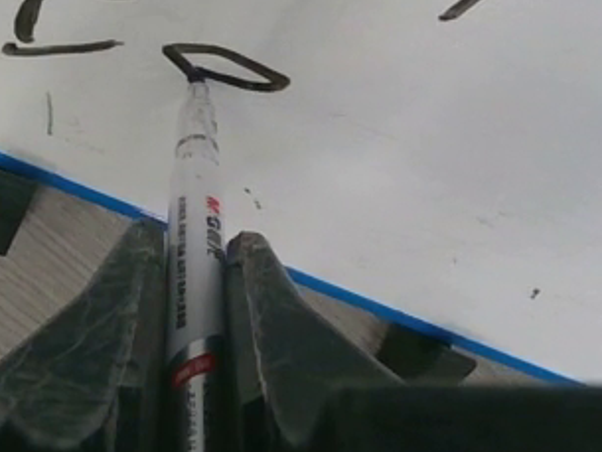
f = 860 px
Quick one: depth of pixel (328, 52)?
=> The depth of pixel (328, 52) is 17.6 cm.
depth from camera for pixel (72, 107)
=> The z-distance from the camera to pixel (72, 107) is 20.6 cm.
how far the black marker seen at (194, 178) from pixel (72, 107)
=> The segment joining the black marker seen at (194, 178) and pixel (72, 107) has a length of 6.9 cm.
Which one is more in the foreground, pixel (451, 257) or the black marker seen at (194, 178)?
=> Between pixel (451, 257) and the black marker seen at (194, 178), the one that comes first in depth is the black marker seen at (194, 178).
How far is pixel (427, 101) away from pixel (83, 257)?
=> The distance separating pixel (427, 101) and pixel (83, 257) is roughly 13.2 cm.
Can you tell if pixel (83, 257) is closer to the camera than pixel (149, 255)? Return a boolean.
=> false
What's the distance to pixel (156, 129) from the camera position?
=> In this image, the depth of pixel (156, 129) is roughly 20.9 cm.
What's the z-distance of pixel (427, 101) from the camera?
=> Looking through the camera, pixel (427, 101) is about 18.5 cm away.
